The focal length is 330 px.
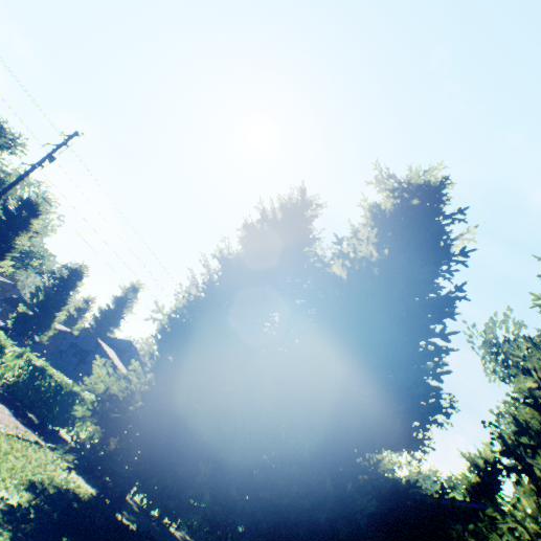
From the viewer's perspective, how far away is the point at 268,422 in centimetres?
750

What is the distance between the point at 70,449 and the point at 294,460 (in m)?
5.26

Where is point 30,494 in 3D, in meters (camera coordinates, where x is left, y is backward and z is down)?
(4.98, -6.69, 4.65)

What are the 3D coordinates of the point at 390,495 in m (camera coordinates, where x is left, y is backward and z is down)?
(-2.55, -7.15, 4.81)

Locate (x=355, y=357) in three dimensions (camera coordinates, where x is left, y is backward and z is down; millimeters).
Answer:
(-2062, -8241, 2139)

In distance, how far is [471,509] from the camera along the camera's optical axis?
523 inches

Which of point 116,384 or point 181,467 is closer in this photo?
point 181,467

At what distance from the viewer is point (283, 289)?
11.6 meters

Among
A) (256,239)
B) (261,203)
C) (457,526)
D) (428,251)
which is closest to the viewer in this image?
(457,526)

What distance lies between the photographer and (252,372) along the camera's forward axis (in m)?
9.51

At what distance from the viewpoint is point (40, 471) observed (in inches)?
321

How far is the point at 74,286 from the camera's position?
5483cm

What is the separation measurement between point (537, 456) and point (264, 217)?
10184 mm

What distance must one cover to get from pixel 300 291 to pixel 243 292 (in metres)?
1.88

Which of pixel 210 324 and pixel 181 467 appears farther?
pixel 210 324

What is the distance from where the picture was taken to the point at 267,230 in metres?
12.3

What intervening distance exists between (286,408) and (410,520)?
323cm

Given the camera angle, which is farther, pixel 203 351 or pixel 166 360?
pixel 166 360

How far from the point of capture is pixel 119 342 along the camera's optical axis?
62.7m

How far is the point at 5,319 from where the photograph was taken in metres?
68.5

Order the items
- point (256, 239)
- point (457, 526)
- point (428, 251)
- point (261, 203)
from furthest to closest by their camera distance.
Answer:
point (261, 203), point (256, 239), point (428, 251), point (457, 526)

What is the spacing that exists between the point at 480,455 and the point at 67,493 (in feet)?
178

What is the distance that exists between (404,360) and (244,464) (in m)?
4.66
